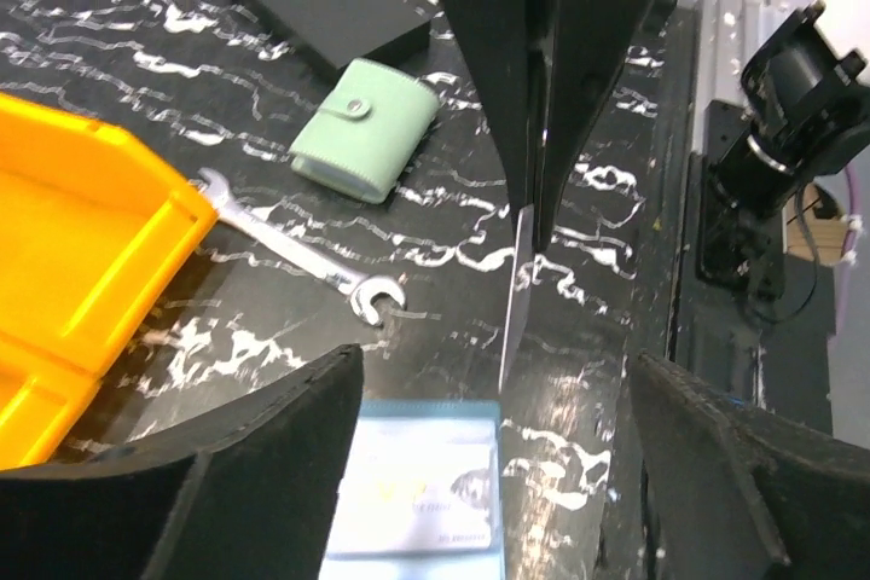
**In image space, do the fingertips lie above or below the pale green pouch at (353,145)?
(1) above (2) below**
(2)

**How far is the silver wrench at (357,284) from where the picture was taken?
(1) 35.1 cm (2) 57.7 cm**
(1)

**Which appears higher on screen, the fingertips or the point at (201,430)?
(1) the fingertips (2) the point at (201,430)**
(1)

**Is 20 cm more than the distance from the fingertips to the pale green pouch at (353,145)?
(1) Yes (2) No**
(2)

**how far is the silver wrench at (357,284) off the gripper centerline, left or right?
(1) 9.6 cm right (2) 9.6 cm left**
(2)

